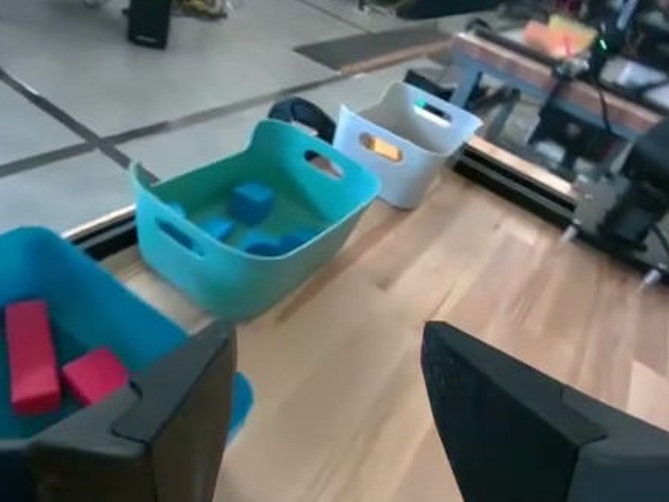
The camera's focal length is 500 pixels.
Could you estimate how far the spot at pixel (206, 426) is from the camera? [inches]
3.1 in.
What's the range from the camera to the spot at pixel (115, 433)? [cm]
5.8 cm.
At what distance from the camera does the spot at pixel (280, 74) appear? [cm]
322.9 cm.
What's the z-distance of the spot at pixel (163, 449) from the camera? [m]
0.059 m.
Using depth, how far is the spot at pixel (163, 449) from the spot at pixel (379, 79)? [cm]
396.7 cm.
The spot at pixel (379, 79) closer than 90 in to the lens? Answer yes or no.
No.
